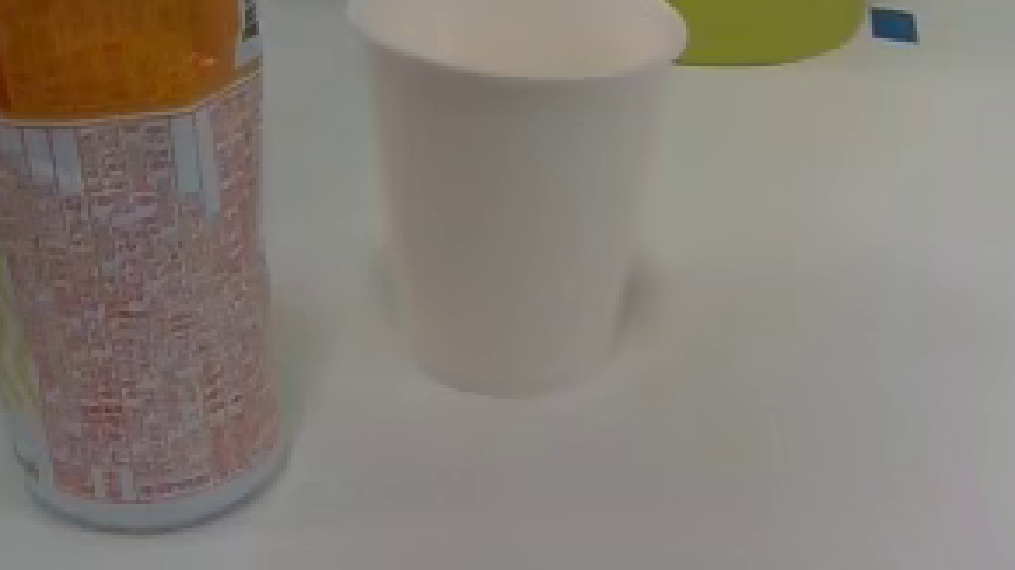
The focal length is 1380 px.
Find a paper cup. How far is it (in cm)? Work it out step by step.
Position in the image: (519, 145)
Opposite edges: (383, 195), (649, 148)
Size in the image = sqrt((649 - 383)**2 + (195 - 148)**2) = 270 px
Real size ~ 5.8 cm
Distance from the camera = focal length * real size / size in the image = 1380 * 5.8 / 270 = 29.6 cm
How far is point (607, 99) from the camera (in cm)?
27.4
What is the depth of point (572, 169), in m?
0.283
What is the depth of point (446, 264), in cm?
30.0
